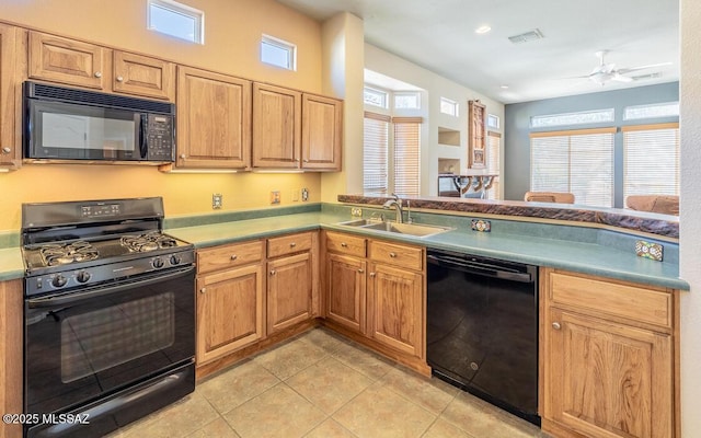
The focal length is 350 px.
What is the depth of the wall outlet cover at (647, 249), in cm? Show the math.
Edges: (635, 246), (663, 253)
Real span ~ 15.5 cm
Span in pixels = sqrt((663 - 635)**2 + (253 - 246)**2) = 29 px
Distance = focal length * real span / span in pixels = 350 * 15.5 / 29 = 187.1 cm
